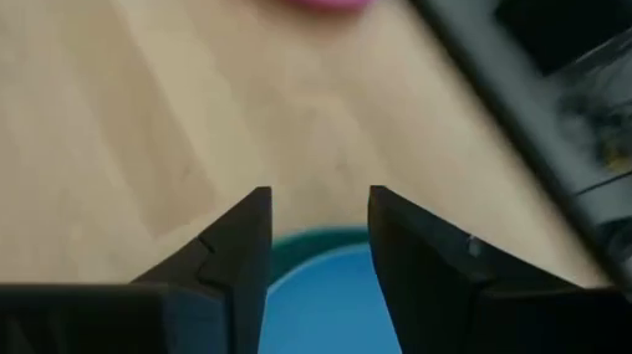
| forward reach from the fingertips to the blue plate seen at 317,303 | 10.5 cm |
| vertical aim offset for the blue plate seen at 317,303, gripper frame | 13.5 cm down |
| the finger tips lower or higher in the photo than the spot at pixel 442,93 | lower |
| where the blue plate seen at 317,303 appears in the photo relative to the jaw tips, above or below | below |
